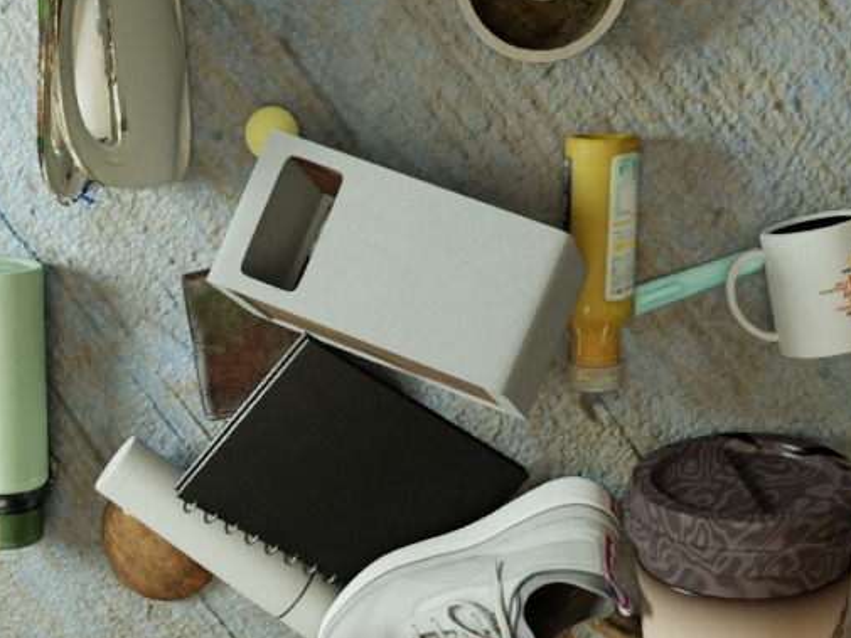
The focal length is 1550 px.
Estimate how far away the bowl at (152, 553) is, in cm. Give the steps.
Edge pixels: (103, 512), (206, 586)
Actual size parallel to the image plane ≈ 10.5 cm
Size in the image = √((206 − 103)² + (586 − 512)²) = 127 px
Distance = focal length × actual size / size in the image = 1550 × 10.5 / 127 = 128.1 cm
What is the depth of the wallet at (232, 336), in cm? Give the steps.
Edge pixels: (182, 275), (289, 348)
Actual size parallel to the image plane ≈ 10.0 cm
Size in the image = √((289 − 182)² + (348 − 275)²) = 130 px
Distance = focal length × actual size / size in the image = 1550 × 10.0 / 130 = 119.2 cm
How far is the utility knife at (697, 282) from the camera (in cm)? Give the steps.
Edge pixels: (633, 305), (760, 260)
Actual size parallel to the image plane ≈ 10.0 cm
Size in the image = √((760 − 633)² + (305 − 260)²) = 135 px
Distance = focal length × actual size / size in the image = 1550 × 10.0 / 135 = 114.8 cm
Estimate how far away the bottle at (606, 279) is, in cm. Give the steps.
Edge pixels: (601, 134), (601, 393)
Actual size parallel to the image plane ≈ 19.2 cm
Size in the image = 393 − 134 = 259 px
Distance = focal length × actual size / size in the image = 1550 × 19.2 / 259 = 114.9 cm
